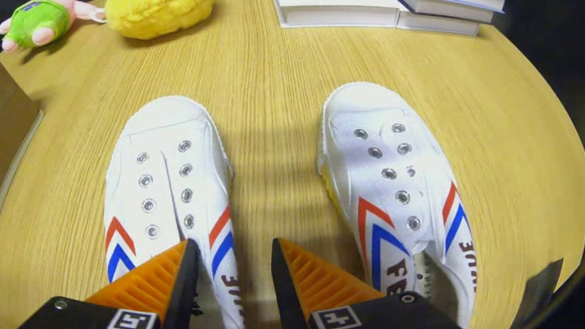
**In this photo, does the wooden table near (267, 64) lie less than 60 cm from the point the shot was taken from?**
Yes

**What's the distance to the point at (266, 82) from the camera position?**
25.7 cm

**how far between the wooden table near (267, 64) and the point at (78, 283)**
29.8 cm

**Estimate how far the point at (417, 104) lies from the point at (95, 28) in the physical scene.**
53.6 cm

**Who's farther from the camera here, the point at (86, 10) or the point at (97, 86)?**
The point at (86, 10)

